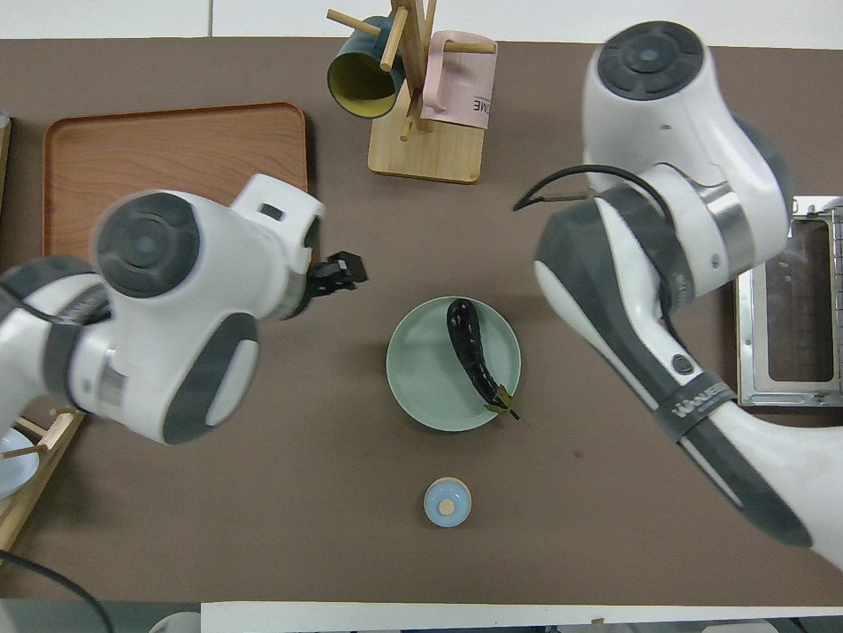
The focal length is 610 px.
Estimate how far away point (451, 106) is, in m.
0.684
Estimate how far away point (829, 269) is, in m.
0.825
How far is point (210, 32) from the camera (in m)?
0.889
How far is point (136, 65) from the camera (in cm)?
88.3
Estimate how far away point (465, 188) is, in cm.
87.3
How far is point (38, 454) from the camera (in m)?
0.791
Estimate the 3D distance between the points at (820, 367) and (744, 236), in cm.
55.8
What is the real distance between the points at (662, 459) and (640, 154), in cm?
54.2
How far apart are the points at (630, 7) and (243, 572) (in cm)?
97.1
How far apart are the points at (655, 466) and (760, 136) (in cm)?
54.8
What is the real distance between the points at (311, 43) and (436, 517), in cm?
69.4
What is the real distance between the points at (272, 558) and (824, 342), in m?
0.816
